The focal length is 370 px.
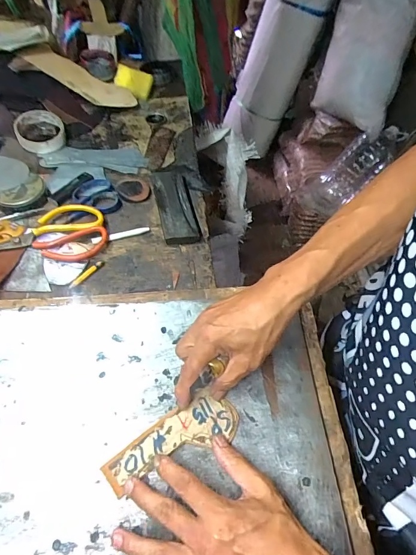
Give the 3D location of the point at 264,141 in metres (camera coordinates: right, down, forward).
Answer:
(0.315, -0.755, 2.044)

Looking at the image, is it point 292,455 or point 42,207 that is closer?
point 292,455

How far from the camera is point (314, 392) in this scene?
0.394 m

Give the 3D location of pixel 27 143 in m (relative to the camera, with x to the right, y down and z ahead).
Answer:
(-0.324, -0.241, 0.661)

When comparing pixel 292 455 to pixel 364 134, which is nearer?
pixel 292 455

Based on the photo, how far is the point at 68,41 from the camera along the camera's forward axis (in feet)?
2.652

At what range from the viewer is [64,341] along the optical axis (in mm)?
422

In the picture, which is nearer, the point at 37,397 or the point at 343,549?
the point at 343,549

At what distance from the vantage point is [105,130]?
2.407 ft

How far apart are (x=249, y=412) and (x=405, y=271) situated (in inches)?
8.29

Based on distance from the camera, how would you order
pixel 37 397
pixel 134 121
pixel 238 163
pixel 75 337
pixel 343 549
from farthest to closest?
pixel 238 163, pixel 134 121, pixel 75 337, pixel 37 397, pixel 343 549

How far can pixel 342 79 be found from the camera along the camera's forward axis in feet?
5.143

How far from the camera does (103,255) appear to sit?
0.526 metres

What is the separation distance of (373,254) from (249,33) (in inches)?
98.16

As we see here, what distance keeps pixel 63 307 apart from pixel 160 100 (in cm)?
56.8

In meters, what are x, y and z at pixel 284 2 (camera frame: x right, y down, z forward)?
(0.326, -1.173, 1.568)

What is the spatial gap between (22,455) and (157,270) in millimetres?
266

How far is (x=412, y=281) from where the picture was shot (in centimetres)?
25.7

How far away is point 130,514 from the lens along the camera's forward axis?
1.084 ft

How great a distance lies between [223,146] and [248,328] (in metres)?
0.785

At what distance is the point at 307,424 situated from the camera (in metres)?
0.375

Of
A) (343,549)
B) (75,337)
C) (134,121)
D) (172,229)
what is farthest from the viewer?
(134,121)

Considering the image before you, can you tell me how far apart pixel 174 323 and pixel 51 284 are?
0.184 m
